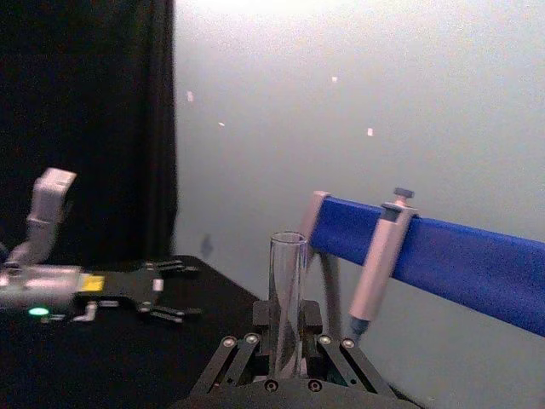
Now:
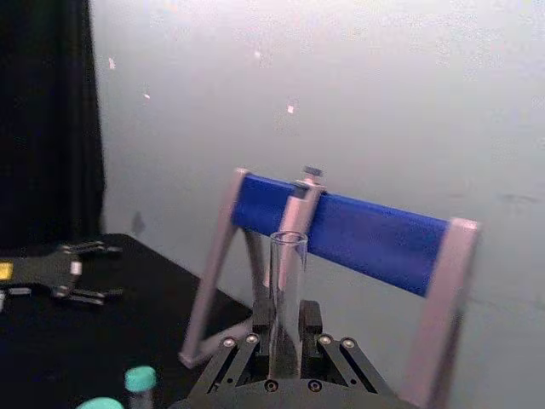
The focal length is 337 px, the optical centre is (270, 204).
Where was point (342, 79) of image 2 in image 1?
[426, 100]
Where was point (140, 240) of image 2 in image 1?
[207, 262]
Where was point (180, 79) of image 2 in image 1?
[254, 107]
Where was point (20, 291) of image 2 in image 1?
[109, 304]
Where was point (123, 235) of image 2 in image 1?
[192, 257]
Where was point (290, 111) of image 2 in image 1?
[370, 133]
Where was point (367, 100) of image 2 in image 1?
[455, 119]
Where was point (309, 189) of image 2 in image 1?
[400, 212]
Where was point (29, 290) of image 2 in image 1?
[117, 304]
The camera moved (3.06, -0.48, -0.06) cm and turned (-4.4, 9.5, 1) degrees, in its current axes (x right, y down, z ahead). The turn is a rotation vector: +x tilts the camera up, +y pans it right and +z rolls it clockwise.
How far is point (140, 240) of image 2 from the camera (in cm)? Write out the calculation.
Same point in image 1: (207, 262)
Lens distortion: small
With the camera's turn undone = (207, 262) rotated by (4.4, -9.5, -1) degrees = (149, 239)
Parallax in x = 149 - 140 = 9 px, too small to triangulate
Depth ≈ 89.1 cm
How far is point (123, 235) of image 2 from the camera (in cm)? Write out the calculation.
Same point in image 1: (192, 257)
Lens distortion: small
With the camera's turn undone = (192, 257) rotated by (4.4, -9.5, -1) degrees = (132, 235)
Parallax in x = 132 - 123 = 9 px, too small to triangulate
Depth ≈ 92.2 cm
